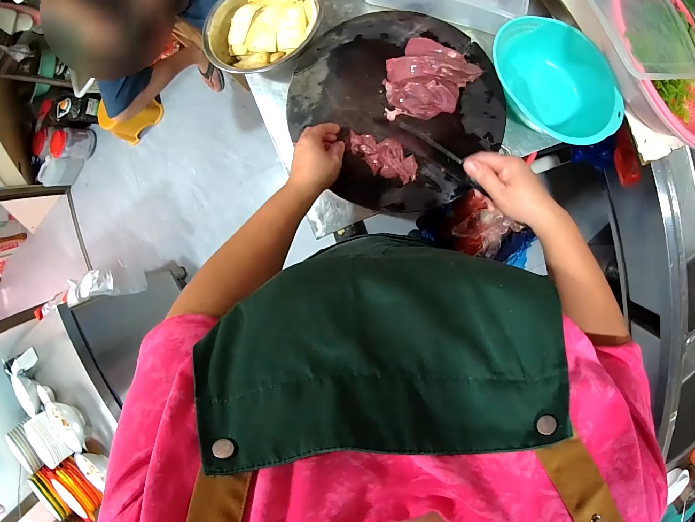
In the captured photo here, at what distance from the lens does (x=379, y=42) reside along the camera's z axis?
17.65 inches

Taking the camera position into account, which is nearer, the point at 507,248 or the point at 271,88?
the point at 271,88

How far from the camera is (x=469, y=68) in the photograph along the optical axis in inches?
16.22

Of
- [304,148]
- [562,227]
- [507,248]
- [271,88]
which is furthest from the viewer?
[507,248]

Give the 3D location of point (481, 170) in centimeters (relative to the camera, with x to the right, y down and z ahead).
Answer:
(14.8, -10.1, 33.5)

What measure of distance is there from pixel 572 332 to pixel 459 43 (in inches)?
18.48

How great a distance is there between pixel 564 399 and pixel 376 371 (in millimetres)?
120

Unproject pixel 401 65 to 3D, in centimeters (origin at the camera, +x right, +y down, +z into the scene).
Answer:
(8.0, -29.4, 42.6)

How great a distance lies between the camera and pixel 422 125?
468 millimetres

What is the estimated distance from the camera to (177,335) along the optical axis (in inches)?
10.27

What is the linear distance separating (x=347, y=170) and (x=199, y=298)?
29.8cm

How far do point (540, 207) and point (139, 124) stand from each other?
1709 mm

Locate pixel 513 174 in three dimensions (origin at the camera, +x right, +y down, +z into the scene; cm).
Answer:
(18.2, -9.6, 32.0)

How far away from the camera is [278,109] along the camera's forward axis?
524 millimetres

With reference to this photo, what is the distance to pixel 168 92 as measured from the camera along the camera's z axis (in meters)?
1.274

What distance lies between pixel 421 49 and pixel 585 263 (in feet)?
1.271

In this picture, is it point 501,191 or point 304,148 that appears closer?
point 501,191

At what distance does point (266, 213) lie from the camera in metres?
0.373

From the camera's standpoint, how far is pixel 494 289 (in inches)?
7.95

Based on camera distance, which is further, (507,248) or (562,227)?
(507,248)

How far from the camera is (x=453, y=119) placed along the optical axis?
0.456 meters

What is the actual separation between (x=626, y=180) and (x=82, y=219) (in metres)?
2.431

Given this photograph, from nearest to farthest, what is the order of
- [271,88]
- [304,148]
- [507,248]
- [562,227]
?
[562,227]
[304,148]
[271,88]
[507,248]
